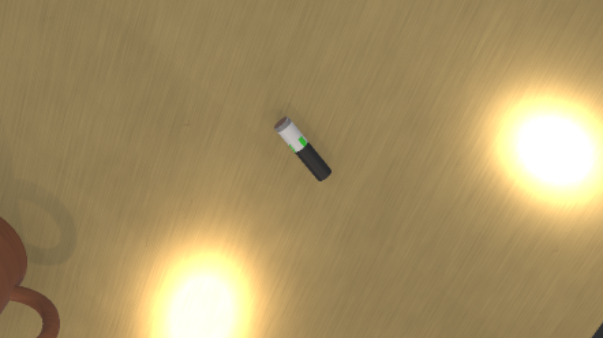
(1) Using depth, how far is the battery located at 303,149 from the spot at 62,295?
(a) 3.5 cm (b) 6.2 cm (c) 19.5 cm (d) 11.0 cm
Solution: c
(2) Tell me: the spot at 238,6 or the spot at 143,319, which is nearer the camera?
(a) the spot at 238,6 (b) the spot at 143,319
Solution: a
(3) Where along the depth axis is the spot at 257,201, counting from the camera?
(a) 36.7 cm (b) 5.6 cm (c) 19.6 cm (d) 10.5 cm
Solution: a
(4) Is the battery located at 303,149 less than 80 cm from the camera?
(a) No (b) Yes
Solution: b
